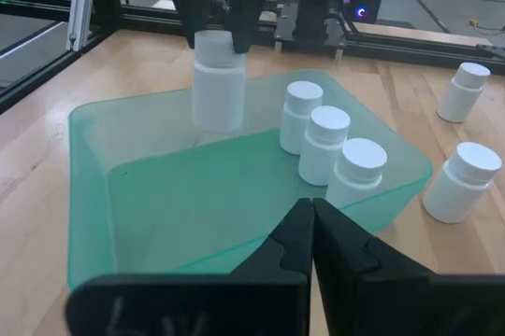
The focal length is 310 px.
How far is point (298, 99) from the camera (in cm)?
29.3
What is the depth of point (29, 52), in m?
2.092
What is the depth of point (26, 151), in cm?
30.7
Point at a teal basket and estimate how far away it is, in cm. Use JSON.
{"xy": [185, 192], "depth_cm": 28.5}
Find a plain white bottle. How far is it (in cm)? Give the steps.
Pixel: (459, 186)
Endpoints: (438, 220), (484, 146)
Size in the image = sqrt((484 - 438)**2 + (220 - 146)**2) = 87 px
Actual size ~ 7.7 cm
Depth = focal length * actual size / size in the image = 310 * 7.7 / 87 = 27.4 cm
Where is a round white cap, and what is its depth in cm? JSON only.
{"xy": [474, 162], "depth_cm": 24.7}
